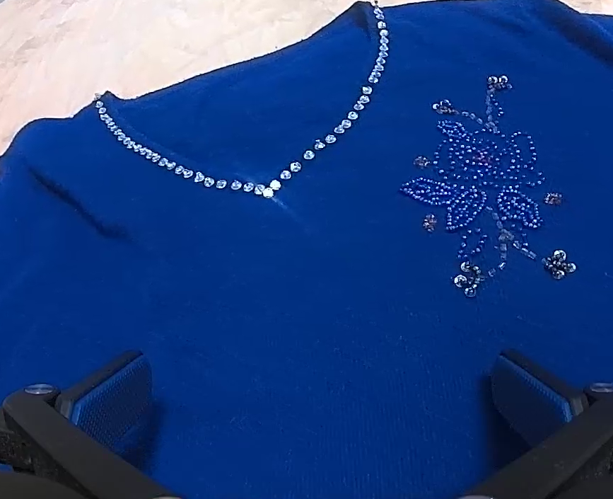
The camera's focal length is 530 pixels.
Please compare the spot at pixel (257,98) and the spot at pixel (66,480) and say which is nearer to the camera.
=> the spot at pixel (66,480)
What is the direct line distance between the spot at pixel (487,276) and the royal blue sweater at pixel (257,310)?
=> 3.4 inches
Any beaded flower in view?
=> yep
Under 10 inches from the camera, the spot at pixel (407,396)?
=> yep
